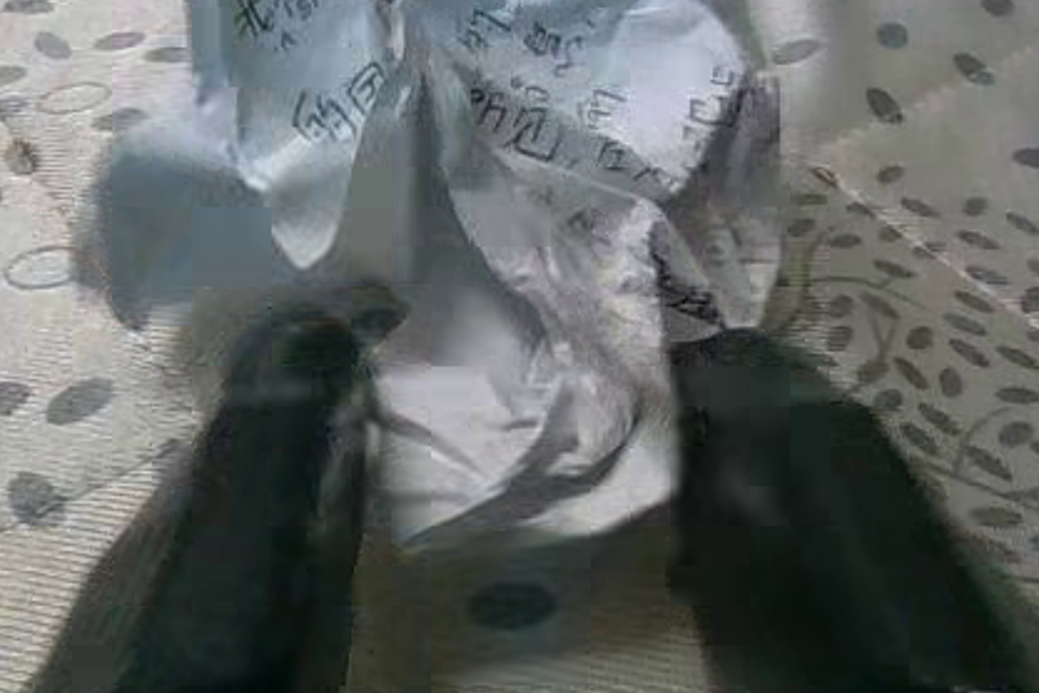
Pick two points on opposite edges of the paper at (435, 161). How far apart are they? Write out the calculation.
Actual span ≈ 6.1 cm
Endpoints: (189, 17), (721, 328)
Span in the image = sqrt((721 - 189)^2 + (328 - 17)^2) = 616 px
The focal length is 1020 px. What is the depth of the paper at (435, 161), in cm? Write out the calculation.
Distance = focal length * actual span / span in the image = 1020 * 6.1 / 616 = 10.1 cm
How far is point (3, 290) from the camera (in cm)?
13.0
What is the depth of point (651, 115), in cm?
11.1
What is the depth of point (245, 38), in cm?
9.9
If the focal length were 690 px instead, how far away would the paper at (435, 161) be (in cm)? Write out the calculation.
Distance = focal length * actual span / span in the image = 690 * 6.1 / 616 = 6.8 cm
